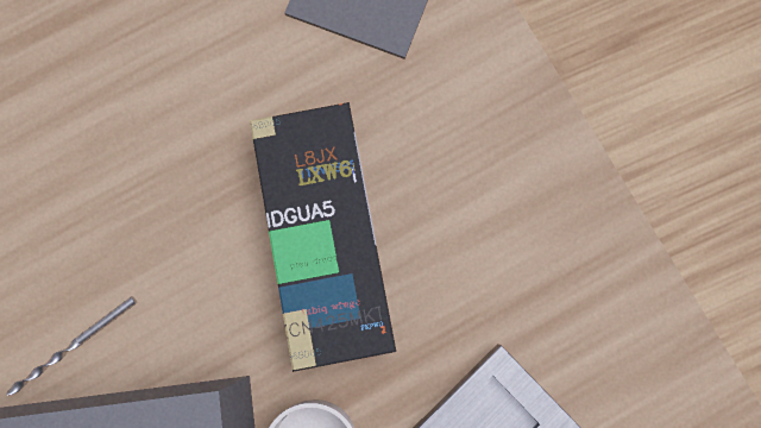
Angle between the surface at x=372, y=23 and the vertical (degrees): 90
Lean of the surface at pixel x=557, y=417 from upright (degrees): 90
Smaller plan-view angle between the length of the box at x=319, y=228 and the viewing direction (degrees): 9
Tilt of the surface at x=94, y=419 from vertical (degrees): 90
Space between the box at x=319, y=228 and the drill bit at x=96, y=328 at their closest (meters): 0.064
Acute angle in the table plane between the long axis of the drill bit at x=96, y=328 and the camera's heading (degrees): 54
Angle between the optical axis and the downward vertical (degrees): 7
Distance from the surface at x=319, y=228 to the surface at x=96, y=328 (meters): 0.107
